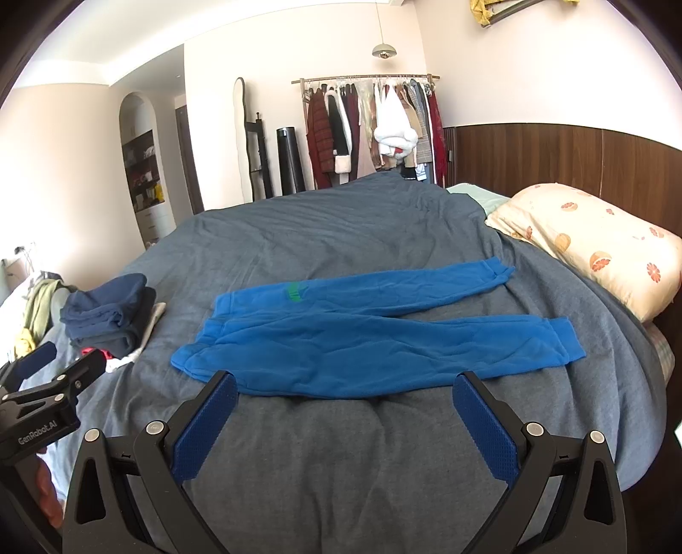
Q: I'm checking: the surface at (361, 99) further than 300 centimeters from the camera? Write 1 for yes and 0 for no.
A: 0
Q: Depth estimate for the surface at (392, 180), please. Answer in centimetres.
A: About 152.3 centimeters
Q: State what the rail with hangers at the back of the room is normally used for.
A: Hanging clothes
Q: Now determine: the surface at (428, 451) or the grey-blue duvet at (341, 222), which is farther from the camera?
A: The grey-blue duvet at (341, 222)
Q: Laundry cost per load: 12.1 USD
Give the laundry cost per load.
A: 12.1 USD
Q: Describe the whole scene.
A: A bedroom is seen past black gripper jaws with blue pads. Blue pants lie spread out on a bed with dark grey bedding, with a stack of folded clothes to the left and a patterned pillow to the right. Behind the bed, clothes hang from a rack against a pale wall.
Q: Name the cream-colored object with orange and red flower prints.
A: A pillow
